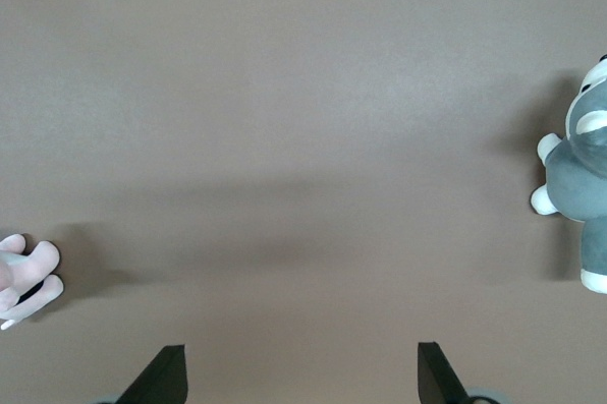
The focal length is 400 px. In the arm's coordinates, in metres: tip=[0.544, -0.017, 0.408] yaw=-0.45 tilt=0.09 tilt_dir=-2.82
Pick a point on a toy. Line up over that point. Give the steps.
Toy: at (596, 167)
Where the gripper would land: (336, 197)
Gap right in the image ≈ 0.291 m
Gap up in the image ≈ 0.052 m
Image right, in the arm's axes = (cos(yaw), sin(yaw)) = (cos(-0.45), sin(-0.45)) = (0.900, -0.435)
Image up, in the arm's axes = (-sin(yaw), cos(yaw)) = (0.435, 0.900)
Move = gap right × image right + gap up × image up = 0.291 × (0.900, -0.435) + 0.052 × (0.435, 0.900) = (0.285, -0.080) m
Target = tip + move = (0.544, -0.017) + (0.285, -0.080) = (0.829, -0.097) m
Length of the move = √(0.285² + (-0.080)²) = 0.296 m
Lined up already (within 0.02 m)? 0.296 ≥ 0.02, so no
